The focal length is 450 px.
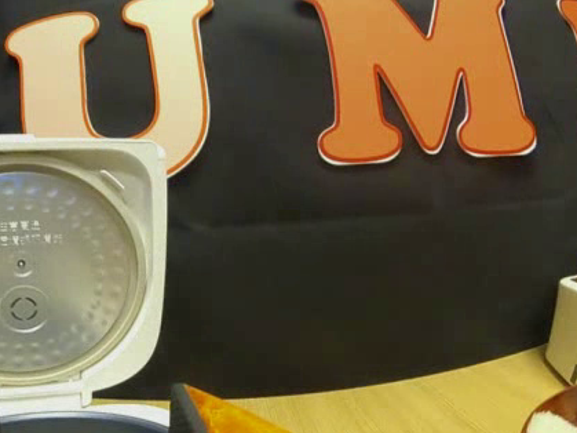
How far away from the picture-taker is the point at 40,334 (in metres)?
0.292

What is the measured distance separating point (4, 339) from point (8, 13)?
0.668 metres

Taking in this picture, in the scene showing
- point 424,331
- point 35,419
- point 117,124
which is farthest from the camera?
point 424,331

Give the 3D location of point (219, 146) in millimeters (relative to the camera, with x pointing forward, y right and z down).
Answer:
(571, -88, -103)

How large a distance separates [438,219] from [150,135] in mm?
435

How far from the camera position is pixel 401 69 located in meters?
0.587

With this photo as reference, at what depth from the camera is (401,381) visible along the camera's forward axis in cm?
63.7

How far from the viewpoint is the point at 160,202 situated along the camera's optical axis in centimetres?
33.0

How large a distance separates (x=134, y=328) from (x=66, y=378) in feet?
0.248

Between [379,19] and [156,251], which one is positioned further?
[379,19]

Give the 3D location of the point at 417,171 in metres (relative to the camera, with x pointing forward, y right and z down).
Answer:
(0.617, 0.192, -0.067)

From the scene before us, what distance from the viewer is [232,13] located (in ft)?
1.860

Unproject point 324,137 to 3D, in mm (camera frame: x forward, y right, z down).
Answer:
(581, 52, -114)

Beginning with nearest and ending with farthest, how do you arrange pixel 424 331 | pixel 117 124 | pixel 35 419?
pixel 35 419
pixel 117 124
pixel 424 331

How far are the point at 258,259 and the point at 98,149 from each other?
35.4 cm

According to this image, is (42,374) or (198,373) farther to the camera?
(198,373)

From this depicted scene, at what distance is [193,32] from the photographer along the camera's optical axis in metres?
0.559

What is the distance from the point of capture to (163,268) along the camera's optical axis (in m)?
0.339

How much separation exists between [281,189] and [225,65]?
0.202 metres

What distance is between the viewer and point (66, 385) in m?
0.306

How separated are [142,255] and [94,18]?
0.478 m

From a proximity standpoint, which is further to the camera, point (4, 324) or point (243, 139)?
point (243, 139)

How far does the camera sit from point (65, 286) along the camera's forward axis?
300mm
